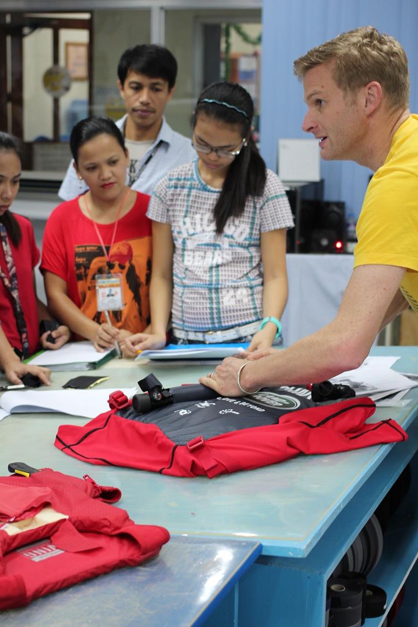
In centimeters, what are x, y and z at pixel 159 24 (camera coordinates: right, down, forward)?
(-35, -205, 544)

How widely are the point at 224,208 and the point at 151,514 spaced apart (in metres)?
1.25

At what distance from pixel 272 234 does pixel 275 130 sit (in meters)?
2.89

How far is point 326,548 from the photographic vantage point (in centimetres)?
135

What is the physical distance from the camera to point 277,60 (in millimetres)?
5020

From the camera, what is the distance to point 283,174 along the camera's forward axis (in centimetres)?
460

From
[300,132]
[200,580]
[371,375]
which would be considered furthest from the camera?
[300,132]

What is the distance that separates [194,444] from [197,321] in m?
0.97

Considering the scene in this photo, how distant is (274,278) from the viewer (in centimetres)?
238

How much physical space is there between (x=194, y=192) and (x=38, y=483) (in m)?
1.33

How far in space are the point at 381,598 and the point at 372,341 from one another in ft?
2.05

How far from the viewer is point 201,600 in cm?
98

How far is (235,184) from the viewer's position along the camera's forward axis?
7.70 ft

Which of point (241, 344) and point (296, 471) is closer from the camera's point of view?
point (296, 471)

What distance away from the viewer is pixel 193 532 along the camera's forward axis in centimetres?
119

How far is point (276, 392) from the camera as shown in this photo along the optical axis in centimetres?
181

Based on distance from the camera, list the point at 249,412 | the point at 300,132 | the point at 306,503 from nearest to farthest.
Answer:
the point at 306,503, the point at 249,412, the point at 300,132

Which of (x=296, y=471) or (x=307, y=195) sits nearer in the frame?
(x=296, y=471)

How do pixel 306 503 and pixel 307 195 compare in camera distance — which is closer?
pixel 306 503

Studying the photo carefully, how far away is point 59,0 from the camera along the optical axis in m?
5.61

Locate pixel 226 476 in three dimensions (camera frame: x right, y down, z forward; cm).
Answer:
(3, 30, 143)

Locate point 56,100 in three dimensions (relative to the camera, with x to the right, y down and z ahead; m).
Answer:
(-1.22, -1.70, 6.15)

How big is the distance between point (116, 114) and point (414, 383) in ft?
14.7
